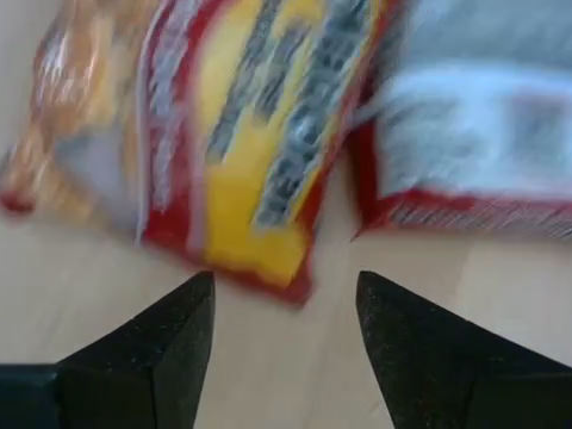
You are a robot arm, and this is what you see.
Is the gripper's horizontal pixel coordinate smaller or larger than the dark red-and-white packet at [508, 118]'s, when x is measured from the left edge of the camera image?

smaller

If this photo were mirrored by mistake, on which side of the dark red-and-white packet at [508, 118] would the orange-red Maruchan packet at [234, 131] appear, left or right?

right

